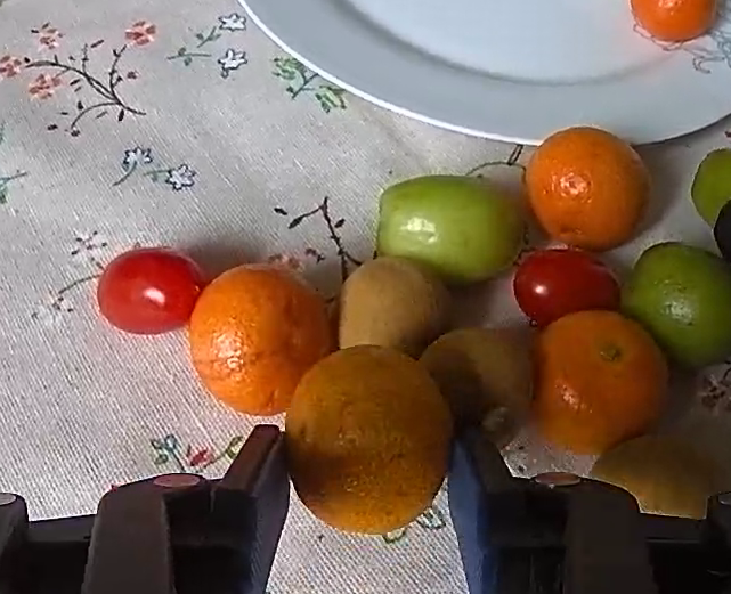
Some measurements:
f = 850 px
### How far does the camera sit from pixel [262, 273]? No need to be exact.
about 18 cm

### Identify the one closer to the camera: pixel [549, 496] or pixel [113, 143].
pixel [549, 496]

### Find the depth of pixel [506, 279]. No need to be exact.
about 21 cm

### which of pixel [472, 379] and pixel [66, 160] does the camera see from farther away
pixel [66, 160]

